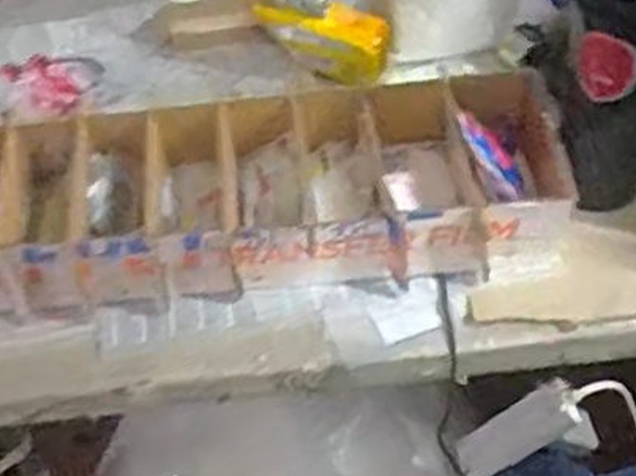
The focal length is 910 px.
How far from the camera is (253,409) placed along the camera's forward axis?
0.755m

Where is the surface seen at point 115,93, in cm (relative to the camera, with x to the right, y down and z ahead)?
(-22.5, -16.1, 100.7)

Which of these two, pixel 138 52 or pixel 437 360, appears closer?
pixel 437 360

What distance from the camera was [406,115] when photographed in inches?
32.34

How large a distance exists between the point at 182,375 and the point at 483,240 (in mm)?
269

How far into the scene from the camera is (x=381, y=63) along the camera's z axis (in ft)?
3.031

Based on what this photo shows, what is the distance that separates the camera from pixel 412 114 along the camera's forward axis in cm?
82.4

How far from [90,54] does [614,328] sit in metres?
0.653

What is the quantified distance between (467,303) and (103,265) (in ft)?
0.984

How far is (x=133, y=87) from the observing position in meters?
1.008

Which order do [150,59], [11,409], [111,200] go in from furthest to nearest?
[150,59] > [111,200] > [11,409]

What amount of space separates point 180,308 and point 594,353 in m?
0.346

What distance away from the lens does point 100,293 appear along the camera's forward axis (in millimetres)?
774

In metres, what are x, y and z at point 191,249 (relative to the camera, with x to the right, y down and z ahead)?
(-0.102, 0.010, 0.735)

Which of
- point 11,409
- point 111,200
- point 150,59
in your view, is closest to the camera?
point 11,409

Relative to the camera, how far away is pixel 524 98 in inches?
32.75

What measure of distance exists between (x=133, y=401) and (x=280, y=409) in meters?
0.121

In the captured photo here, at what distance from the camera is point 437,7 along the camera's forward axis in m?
0.896

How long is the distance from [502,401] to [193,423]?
0.906 feet

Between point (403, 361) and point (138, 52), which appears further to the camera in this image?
point (138, 52)

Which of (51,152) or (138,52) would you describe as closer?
(51,152)

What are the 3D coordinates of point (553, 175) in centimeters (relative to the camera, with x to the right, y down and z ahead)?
(20.0, -5.3, 78.3)

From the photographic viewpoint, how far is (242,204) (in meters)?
0.805
